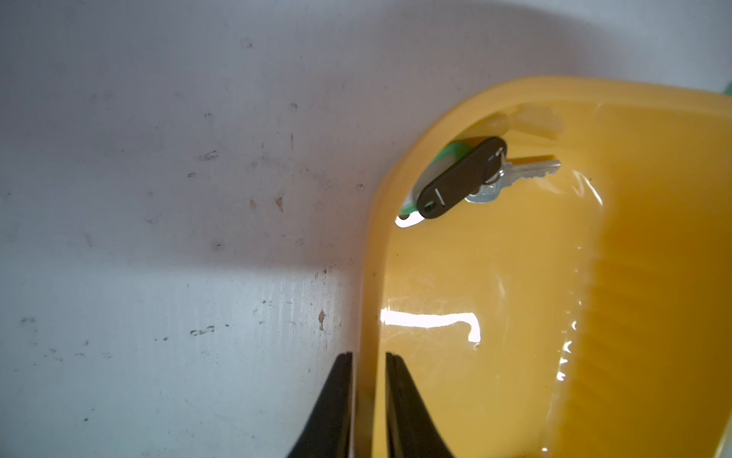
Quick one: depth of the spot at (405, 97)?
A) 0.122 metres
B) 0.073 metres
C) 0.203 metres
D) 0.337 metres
A) 0.122 metres
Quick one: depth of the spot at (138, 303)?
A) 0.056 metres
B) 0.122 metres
B) 0.122 metres
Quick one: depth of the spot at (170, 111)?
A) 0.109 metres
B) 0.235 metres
A) 0.109 metres
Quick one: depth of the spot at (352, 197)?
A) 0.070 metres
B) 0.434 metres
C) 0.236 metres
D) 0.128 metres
D) 0.128 metres
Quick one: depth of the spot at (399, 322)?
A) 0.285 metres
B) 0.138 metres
B) 0.138 metres
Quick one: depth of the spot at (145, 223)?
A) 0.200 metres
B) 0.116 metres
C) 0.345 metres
B) 0.116 metres
